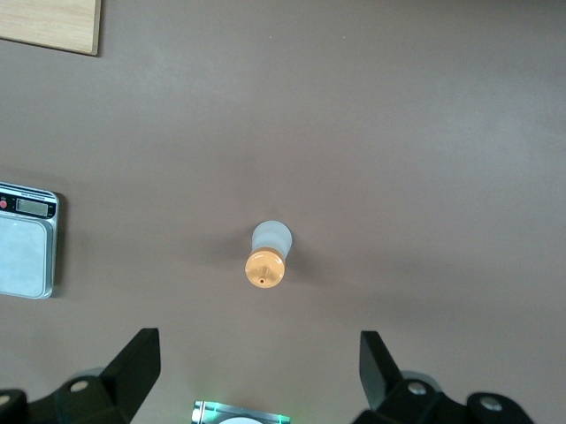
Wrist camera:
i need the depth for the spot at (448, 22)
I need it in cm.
Approx. 53.7cm.
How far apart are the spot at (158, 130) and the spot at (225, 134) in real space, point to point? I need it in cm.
Approx. 11.4cm.
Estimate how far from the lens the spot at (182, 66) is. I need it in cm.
Approx. 56.1cm.
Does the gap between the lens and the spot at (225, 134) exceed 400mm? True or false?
True.
